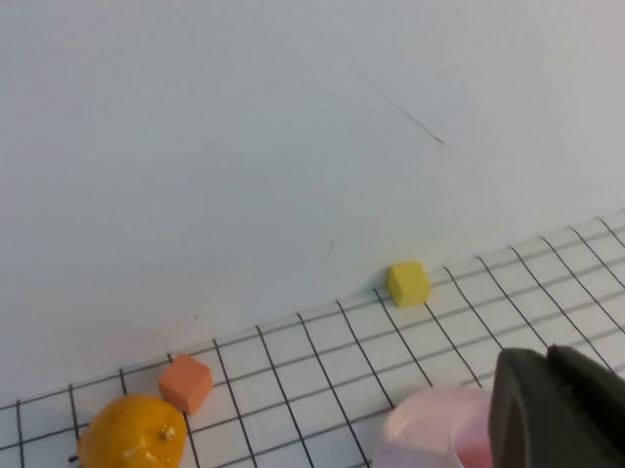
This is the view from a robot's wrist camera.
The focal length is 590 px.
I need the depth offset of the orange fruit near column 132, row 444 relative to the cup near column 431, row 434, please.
-88 millimetres
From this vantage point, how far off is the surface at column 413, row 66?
490 millimetres
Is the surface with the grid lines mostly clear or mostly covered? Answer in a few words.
mostly clear
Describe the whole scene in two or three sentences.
A white surface marked with a dark grid sits in front of a plain pale background. A few colourful items rest on it, including a yellow block, an orange block, a rounded orange-yellow object and a pink rounded object. Part of a dark gripper shows at the lower right.
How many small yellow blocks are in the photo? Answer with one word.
One
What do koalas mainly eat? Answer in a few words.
eucalyptus leaves
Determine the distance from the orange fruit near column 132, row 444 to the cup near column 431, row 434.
274 millimetres
